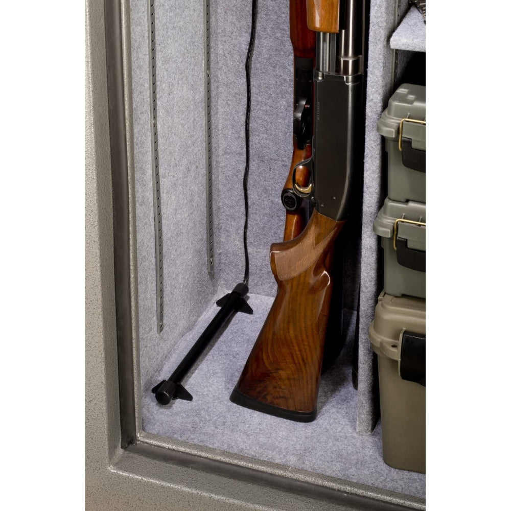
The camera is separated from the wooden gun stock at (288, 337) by 1.8 metres.
